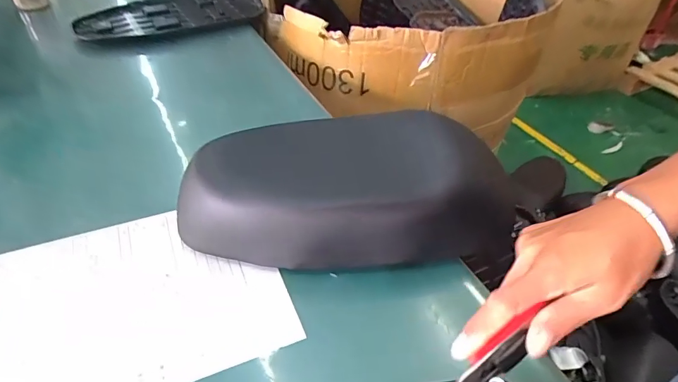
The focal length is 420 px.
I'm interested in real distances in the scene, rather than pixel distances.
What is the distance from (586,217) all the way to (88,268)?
45.9cm

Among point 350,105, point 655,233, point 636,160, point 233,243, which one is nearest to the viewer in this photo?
point 655,233

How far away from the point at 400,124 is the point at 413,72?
34.4 cm

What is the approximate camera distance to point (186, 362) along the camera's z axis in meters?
0.373

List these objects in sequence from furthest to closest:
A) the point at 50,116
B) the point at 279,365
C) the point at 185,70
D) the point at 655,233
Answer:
the point at 50,116 → the point at 185,70 → the point at 279,365 → the point at 655,233

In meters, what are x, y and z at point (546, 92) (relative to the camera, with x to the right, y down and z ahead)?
(1.109, -0.528, 2.264)

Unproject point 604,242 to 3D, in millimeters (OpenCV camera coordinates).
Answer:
(161, 31, 257)

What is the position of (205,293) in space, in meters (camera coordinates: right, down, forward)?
(-0.133, 0.103, 0.423)

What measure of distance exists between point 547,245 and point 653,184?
8.0cm

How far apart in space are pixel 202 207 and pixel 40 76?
98.8 centimetres

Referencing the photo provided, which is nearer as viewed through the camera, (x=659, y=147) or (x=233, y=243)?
(x=233, y=243)

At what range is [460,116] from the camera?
932 millimetres

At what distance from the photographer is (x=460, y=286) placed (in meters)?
0.458

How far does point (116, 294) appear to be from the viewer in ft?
1.391

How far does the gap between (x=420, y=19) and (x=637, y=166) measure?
1.500 meters

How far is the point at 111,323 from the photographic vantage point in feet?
1.319

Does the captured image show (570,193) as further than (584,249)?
Yes

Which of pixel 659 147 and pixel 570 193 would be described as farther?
pixel 659 147

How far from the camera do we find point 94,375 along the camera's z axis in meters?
0.362

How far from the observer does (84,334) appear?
15.45 inches

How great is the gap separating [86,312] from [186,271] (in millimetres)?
96

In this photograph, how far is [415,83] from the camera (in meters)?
0.841

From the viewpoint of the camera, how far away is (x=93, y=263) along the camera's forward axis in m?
0.448
